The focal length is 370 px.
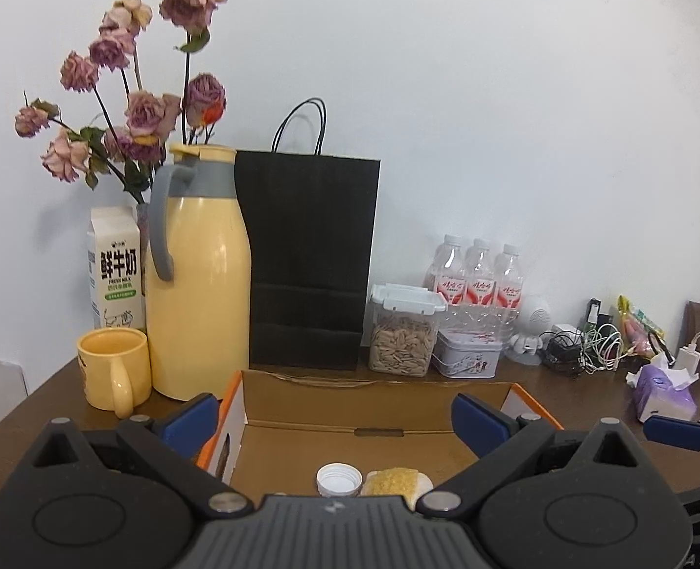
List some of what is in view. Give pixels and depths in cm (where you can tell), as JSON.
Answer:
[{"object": "white bottle cap", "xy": [338, 478]}, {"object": "yellow plush toy", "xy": [395, 483], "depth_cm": 25.2}, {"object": "open cardboard box", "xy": [368, 405], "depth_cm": 40.0}, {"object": "plain white wall", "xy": [485, 125], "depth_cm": 64.3}]

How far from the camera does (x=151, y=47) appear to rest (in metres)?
0.537

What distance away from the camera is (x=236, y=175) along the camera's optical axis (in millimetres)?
524

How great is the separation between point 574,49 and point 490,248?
0.567m

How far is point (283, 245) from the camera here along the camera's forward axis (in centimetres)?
54.5

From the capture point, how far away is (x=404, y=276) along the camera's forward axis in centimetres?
68.8

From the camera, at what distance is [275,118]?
0.602 m

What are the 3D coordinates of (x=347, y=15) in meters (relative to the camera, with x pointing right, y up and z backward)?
(0.001, 0.522, -0.570)

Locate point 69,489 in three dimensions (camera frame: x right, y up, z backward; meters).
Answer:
(-0.054, -0.039, -0.047)

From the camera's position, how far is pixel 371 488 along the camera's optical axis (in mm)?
252

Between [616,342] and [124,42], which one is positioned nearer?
[124,42]

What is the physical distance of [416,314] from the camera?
1.832 ft

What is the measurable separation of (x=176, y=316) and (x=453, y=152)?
0.554 m

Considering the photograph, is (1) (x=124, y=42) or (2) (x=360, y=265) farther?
(2) (x=360, y=265)

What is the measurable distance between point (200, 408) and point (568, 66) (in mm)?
941

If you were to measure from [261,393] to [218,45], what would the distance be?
2.044 ft

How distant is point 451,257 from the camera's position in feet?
2.184

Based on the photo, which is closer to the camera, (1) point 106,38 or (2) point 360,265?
(1) point 106,38
